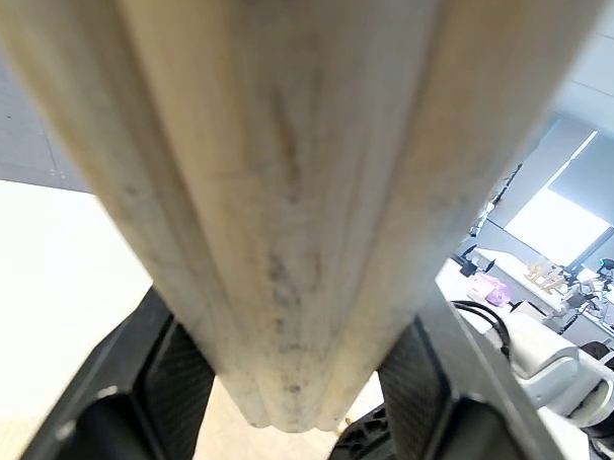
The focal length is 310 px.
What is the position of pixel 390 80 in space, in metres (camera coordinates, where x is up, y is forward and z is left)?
(0.015, 0.031, -0.008)

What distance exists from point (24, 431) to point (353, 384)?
0.21m

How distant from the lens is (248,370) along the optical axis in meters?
0.07

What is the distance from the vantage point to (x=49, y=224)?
33.1cm

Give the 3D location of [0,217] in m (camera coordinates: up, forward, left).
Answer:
(0.013, 0.304, 0.309)

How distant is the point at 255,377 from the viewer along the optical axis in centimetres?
7.2

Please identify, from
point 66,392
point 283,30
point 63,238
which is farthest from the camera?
point 63,238

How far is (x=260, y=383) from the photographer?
74 mm

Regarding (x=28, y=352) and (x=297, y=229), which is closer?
(x=297, y=229)

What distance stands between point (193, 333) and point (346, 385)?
0.04m

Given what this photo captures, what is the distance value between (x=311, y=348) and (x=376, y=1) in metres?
0.06

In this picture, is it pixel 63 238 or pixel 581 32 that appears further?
pixel 63 238

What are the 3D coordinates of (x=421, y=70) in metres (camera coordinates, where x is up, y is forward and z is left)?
(0.016, 0.031, -0.011)

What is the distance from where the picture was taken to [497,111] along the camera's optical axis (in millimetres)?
33

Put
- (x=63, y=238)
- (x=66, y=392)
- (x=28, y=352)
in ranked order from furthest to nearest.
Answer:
(x=63, y=238) → (x=28, y=352) → (x=66, y=392)

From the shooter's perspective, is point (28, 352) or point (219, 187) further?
point (28, 352)

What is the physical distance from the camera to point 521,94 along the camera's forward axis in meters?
0.03

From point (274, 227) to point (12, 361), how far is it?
0.940ft

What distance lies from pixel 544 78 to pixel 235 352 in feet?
0.22

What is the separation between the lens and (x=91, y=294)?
29.3 cm

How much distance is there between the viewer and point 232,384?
0.253 feet

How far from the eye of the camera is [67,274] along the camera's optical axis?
296 millimetres
